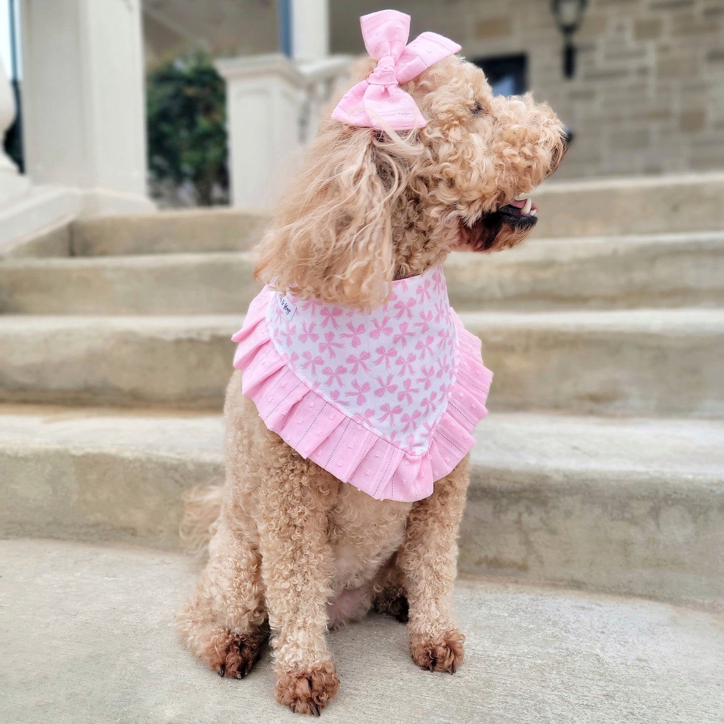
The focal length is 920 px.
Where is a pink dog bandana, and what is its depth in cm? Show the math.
Position in the image: (369, 385)
Edges: (232, 338), (479, 419)
Size in the image = √((479 - 232)² + (419 - 338)²) = 260 px
Real size ≈ 23.5 cm
Distance = focal length · real size / size in the image = 920 · 23.5 / 260 = 83.2 cm
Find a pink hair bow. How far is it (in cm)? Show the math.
Position in the image: (391, 72)
Edges: (368, 126), (408, 16)
Size in the image = √((408 - 368)² + (126 - 16)²) = 117 px
Real size ≈ 10.0 cm
Distance = focal length · real size / size in the image = 920 · 10.0 / 117 = 78.6 cm
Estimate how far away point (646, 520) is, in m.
0.994
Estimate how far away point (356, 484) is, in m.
0.821
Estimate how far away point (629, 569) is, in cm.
100.1
